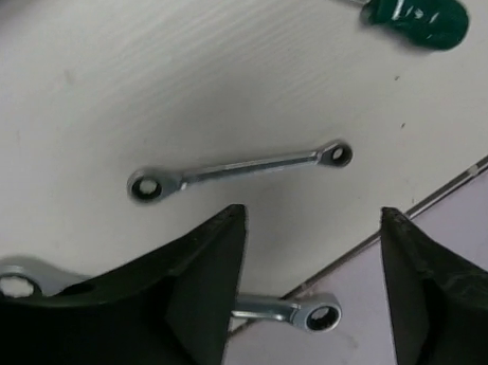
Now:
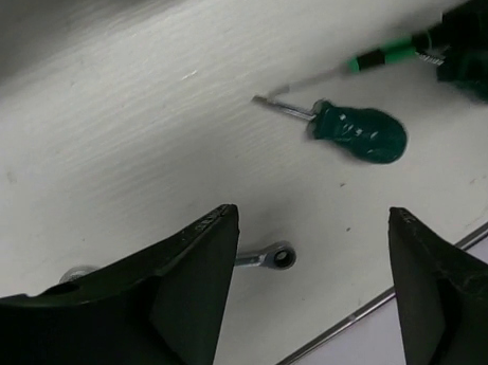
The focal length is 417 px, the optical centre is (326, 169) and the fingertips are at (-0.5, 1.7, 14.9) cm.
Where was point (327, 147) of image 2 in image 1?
[383, 34]
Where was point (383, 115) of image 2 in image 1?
out of view
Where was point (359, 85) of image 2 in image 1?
out of view
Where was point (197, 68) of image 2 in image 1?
out of view
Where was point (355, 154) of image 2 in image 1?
[413, 41]
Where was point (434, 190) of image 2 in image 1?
out of view
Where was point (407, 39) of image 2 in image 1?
out of view
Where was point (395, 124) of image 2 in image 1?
[456, 5]
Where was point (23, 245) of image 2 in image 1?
[88, 150]
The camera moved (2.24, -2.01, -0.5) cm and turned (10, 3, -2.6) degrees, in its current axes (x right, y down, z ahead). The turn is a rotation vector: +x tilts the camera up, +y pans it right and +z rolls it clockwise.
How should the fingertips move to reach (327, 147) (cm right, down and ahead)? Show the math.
In image 1: (383, 34)
Lens distortion: small
Without the rotation = (383, 34) rotated by (-10, -3, 2.6) degrees = (363, 113)
Parallax in x = 363 - 327 = 36 px
Pixels from centre = 363 - 326 = 37 px
Depth = (focal length * move right - pixels from centre * move ahead) / parallax = (417 * 2.24 - 37 * (-0.5)) / 36 = (934.08 - (-18.5)) / 36 = 952.58 / 36 = 26.5 cm
Right of the camera = (x - centre x) * depth / focal length = (327 - 326) * 26.5 / 417 = 0.1 cm
Down from the camera = (y - centre y) * depth / focal length = (147 - 169) * 26.5 / 417 = -1.4 cm
Offset = (right, down, depth) - fingertips = (0.1, -1.4, 26.5) - (-0.5, 1.7, 14.9) = (0.6, -3.1, 11.6) cm
Between the fingers? no
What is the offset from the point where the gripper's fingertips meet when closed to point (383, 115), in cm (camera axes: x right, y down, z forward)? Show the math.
In image 1: out of view, so can't triangulate
Estimated depth ≈ 25.6 cm
Right of the camera = (x - centre x) * depth / focal length = (383 - 326) * 25.6 / 417 = 3.5 cm
Down from the camera = (y - centre y) * depth / focal length = (115 - 169) * 25.6 / 417 = -3.3 cm
Offset = (right, down, depth) - fingertips = (3.5, -3.3, 25.6) - (-0.5, 1.7, 14.9) = (4.0, -5.0, 10.7) cm
Between the fingers? no
